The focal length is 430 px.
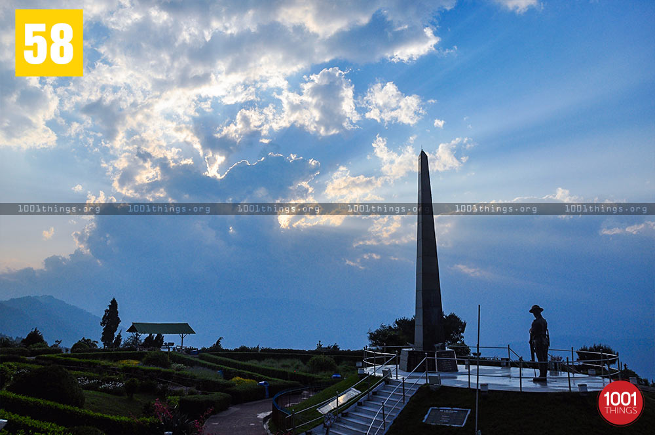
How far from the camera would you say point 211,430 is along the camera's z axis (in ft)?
72.6

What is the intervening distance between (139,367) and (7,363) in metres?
9.28

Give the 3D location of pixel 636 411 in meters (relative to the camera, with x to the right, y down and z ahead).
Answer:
(11.12, 6.98, 15.46)

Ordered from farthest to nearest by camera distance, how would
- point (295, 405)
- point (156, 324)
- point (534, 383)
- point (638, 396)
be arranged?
point (156, 324) → point (295, 405) → point (534, 383) → point (638, 396)

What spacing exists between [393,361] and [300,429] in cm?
1147

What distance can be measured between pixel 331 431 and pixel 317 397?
5.40 metres

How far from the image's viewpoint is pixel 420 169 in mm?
26344

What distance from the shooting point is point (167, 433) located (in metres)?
16.3

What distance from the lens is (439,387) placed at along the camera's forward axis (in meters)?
18.3

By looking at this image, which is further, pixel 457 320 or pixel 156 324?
pixel 156 324

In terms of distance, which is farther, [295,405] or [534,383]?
[295,405]

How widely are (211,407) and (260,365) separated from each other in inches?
576

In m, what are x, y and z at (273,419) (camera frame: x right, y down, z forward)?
(-2.83, 10.57, 22.52)

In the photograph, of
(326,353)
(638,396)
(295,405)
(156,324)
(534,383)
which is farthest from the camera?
(156,324)

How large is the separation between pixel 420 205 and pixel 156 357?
1160 inches

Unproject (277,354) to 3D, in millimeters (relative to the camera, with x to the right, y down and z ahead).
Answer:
(-5993, 16335, 51469)

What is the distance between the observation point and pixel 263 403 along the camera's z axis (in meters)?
30.1

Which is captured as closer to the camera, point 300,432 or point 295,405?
point 300,432

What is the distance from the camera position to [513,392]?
16781 mm

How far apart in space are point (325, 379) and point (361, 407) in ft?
52.6

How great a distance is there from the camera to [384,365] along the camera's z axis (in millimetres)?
25359

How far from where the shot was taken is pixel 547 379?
67.2 ft

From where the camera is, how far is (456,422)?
51.0 ft
